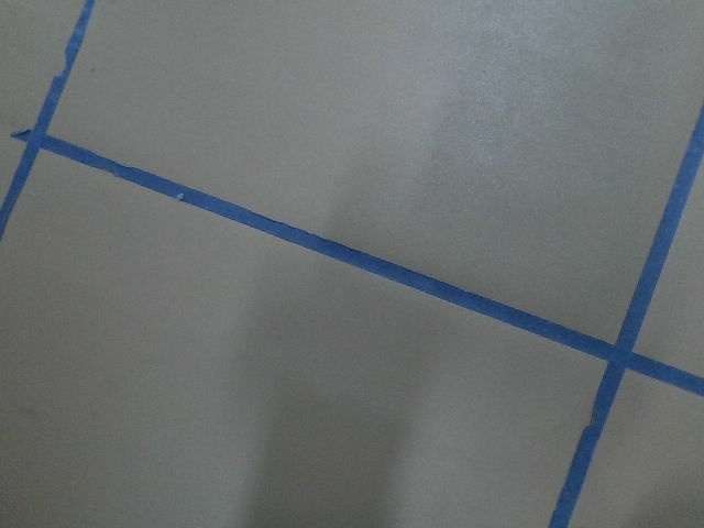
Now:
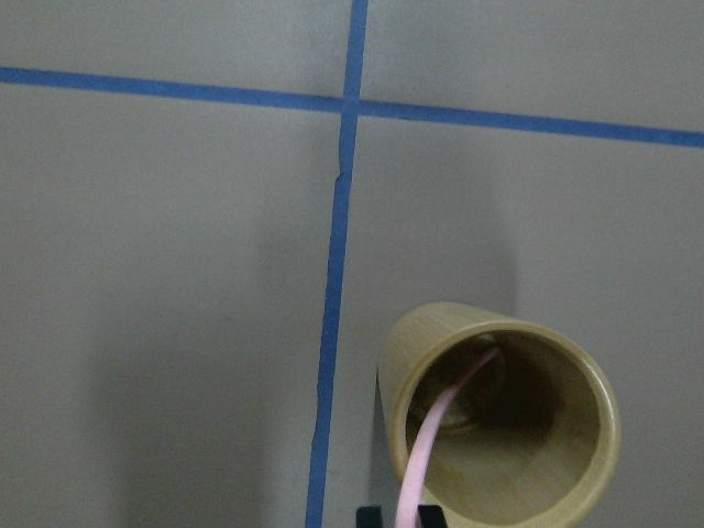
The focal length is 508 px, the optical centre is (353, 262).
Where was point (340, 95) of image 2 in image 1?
[612, 342]
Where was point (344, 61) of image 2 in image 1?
[626, 306]
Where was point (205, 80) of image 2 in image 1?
[474, 288]
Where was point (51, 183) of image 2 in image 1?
[301, 347]
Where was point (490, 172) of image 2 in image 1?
out of view
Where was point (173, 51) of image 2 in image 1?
[450, 250]
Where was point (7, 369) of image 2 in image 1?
[214, 510]
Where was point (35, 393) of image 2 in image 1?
out of view
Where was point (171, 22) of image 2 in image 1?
[456, 221]
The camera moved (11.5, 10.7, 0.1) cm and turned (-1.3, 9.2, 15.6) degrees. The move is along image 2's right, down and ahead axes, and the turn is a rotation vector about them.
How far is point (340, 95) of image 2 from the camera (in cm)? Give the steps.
Same point in image 1: (612, 342)
Lens distortion: small
Without the rotation = (612, 342) rotated by (1.3, -9.2, -15.6) degrees = (526, 268)
Disparity in x = 526 - 340 = 186 px
Pixels from centre = 526 - 353 = 173 px
Depth = (focal length × move right - pixels from centre × move ahead) / disparity = (508 × 11.5 - 173 × 0.1) / 186 = (5842 - 17.3) / 186 = 5824.7 / 186 = 31.3 cm
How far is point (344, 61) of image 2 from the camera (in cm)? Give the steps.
Same point in image 1: (626, 306)
Lens distortion: small
Without the rotation = (626, 306) rotated by (1.3, -9.2, -15.6) degrees = (529, 233)
Disparity in x = 529 - 344 = 185 px
Pixels from centre = 529 - 353 = 176 px
Depth = (focal length × move right - pixels from centre × move ahead) / disparity = (508 × 11.5 - 176 × 0.1) / 185 = (5842 - 17.6) / 185 = 5824.4 / 185 = 31.5 cm
